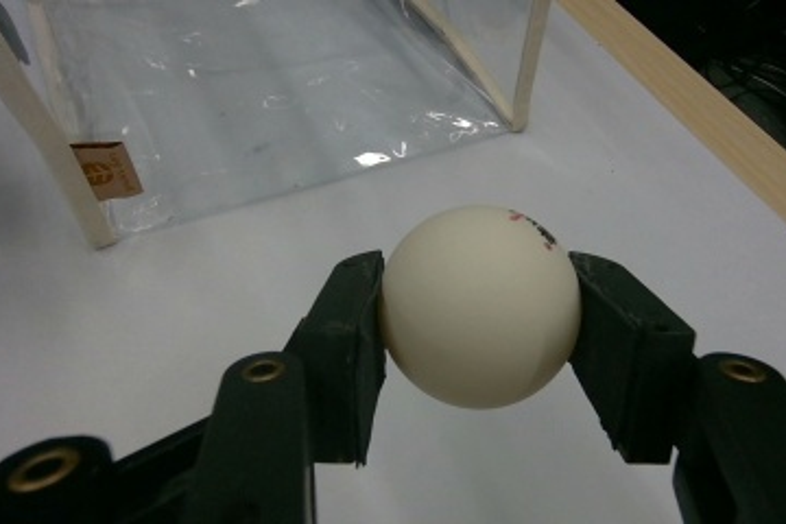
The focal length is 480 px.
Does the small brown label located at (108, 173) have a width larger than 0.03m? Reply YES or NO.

NO.

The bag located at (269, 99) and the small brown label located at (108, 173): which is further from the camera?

The bag.

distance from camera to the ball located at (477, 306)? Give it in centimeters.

About 7.8cm.

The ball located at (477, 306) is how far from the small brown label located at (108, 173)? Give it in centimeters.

About 18.9cm.

